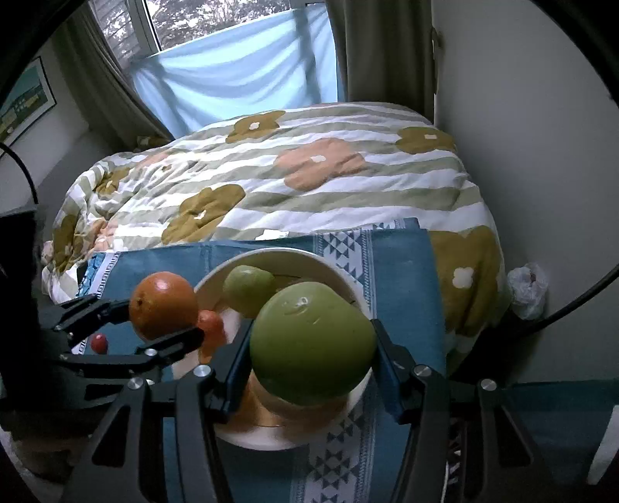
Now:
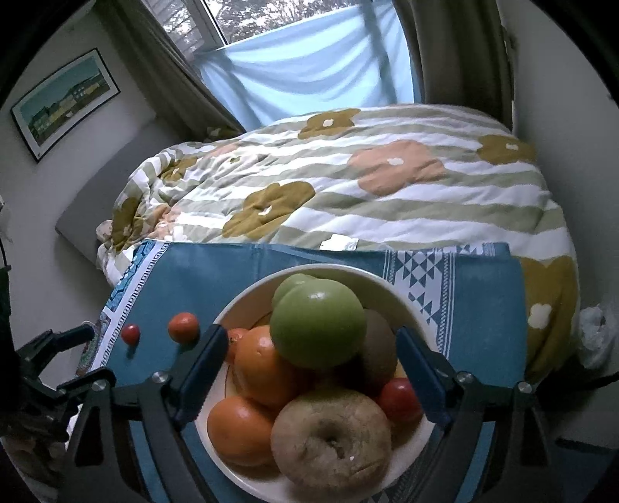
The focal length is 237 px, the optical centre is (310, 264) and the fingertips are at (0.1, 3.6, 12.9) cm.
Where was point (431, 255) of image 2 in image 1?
[351, 233]
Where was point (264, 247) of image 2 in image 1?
[211, 244]
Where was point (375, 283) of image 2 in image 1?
[310, 259]
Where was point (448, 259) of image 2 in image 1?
[365, 235]
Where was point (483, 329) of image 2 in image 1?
[401, 284]
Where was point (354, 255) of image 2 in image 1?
[287, 241]
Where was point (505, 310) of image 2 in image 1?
[418, 269]
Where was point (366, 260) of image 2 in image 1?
[298, 244]
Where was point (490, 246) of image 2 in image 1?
[401, 221]
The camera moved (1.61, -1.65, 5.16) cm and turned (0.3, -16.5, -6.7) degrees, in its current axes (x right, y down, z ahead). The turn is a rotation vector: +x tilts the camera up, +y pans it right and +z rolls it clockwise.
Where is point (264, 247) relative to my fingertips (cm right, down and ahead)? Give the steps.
Same point in image 1: (211, 244)
Lens distortion: too large to triangulate
Depth by eye ≈ 29.7 cm
Right of the camera = (x - centre x) * depth / focal length = (264 - 310) * 29.7 / 237 = -5.8 cm
Down from the camera = (y - centre y) * depth / focal length = (247 - 264) * 29.7 / 237 = -2.1 cm
Offset = (right, down, depth) - fingertips = (-5.8, -2.1, 29.7) - (0.1, 3.6, 12.9) = (-5.9, -5.7, 16.8) cm
Between the fingers? no
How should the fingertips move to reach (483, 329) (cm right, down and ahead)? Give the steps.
Same point in image 1: (401, 284)
Lens distortion: too large to triangulate
Depth by eye ≈ 14.8 cm
Right of the camera ≈ 13.9 cm
Down from the camera ≈ 5.2 cm
Offset = (right, down, depth) - fingertips = (13.9, 5.2, 14.8) - (0.1, 3.6, 12.9) = (13.8, 1.6, 1.9) cm
Between the fingers? no
